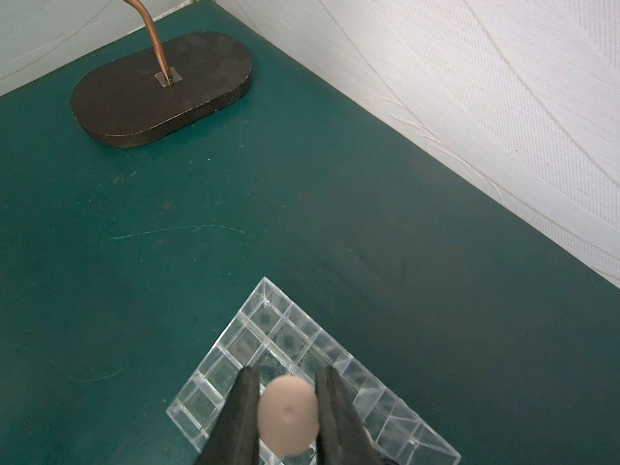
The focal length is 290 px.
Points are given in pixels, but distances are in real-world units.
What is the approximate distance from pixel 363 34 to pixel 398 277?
10.32 inches

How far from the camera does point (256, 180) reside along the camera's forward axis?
31.6cm

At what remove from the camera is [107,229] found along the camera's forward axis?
0.263 metres

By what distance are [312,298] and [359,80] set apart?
10.60 inches

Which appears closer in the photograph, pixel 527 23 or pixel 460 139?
pixel 527 23

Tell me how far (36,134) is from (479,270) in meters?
0.506

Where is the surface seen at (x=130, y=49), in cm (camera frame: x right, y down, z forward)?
(-25.5, -24.2, 37.3)

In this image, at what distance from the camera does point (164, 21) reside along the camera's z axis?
40.8 cm

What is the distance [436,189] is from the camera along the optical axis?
0.355 meters

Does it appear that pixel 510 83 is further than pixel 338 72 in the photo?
No

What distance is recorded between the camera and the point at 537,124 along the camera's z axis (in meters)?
0.299

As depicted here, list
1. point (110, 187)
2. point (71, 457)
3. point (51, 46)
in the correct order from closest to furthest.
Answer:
point (71, 457) → point (110, 187) → point (51, 46)

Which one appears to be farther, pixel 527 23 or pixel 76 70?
pixel 76 70

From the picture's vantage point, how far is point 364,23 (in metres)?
0.328

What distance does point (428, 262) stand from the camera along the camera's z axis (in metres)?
0.310

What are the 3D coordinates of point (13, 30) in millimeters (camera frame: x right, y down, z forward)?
(-347, -220, 292)

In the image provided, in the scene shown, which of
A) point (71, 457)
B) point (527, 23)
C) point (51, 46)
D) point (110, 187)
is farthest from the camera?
point (51, 46)

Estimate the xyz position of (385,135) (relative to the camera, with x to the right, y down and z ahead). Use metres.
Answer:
(0.096, -0.118, 0.379)

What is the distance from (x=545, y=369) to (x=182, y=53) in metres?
0.510

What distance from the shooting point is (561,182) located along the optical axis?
12.56 inches

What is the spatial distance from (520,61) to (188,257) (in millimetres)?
349

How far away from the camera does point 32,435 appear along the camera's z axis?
0.193 metres

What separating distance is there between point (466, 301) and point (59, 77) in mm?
539
